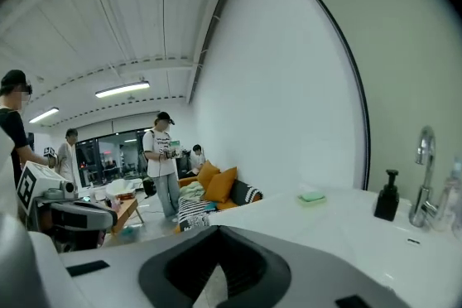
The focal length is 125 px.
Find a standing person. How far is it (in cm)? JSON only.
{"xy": [161, 162], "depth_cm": 168.7}
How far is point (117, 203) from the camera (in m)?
1.300
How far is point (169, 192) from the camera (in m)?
1.847
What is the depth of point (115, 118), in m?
3.422
